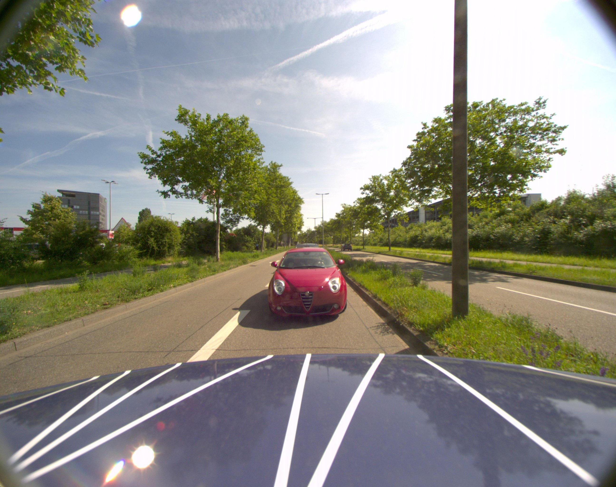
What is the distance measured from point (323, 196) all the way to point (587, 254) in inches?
1177

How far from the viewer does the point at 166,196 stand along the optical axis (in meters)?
13.7

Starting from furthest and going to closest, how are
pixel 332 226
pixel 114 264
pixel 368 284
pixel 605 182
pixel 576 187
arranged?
1. pixel 332 226
2. pixel 576 187
3. pixel 605 182
4. pixel 114 264
5. pixel 368 284

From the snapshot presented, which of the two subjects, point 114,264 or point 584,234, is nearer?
point 114,264

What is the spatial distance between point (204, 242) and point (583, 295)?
102ft

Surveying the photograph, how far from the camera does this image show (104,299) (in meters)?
6.18

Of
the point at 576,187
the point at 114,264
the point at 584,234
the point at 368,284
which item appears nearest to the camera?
the point at 368,284

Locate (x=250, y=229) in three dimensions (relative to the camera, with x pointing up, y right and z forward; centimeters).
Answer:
(397, -1398, 5161)

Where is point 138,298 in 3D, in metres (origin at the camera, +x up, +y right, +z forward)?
(-1.52, -4.92, 6.25)

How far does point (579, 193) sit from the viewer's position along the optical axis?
79.2 feet

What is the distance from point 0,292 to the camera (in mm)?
8398

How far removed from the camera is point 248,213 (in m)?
17.7

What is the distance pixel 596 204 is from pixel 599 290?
66.3 feet

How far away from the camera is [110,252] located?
604 inches

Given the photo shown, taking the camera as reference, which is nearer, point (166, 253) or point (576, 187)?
point (166, 253)

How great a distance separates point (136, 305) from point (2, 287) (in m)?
8.49

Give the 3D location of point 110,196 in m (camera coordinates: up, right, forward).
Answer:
(8.29, -33.10, 36.10)

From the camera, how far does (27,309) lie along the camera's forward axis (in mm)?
5275

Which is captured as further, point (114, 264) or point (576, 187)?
point (576, 187)

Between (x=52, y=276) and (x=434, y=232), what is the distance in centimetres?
4624

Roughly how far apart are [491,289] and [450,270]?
553 cm

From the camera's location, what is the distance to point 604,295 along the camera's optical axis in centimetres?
687

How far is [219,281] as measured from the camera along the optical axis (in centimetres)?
1019
